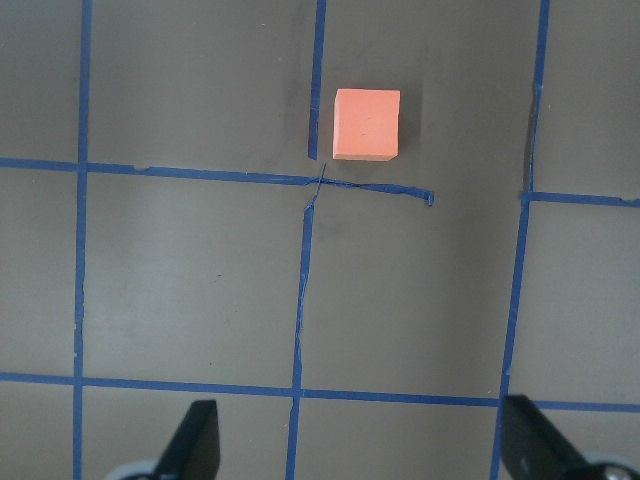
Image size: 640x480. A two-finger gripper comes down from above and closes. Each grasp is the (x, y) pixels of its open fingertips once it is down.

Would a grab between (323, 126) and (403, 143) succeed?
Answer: Yes

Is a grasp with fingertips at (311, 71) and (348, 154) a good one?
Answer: No

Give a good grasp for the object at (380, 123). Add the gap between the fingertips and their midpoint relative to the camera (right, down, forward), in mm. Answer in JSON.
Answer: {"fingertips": [[325, 125], [403, 129]], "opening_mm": 78, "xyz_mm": [44, -115, 466]}

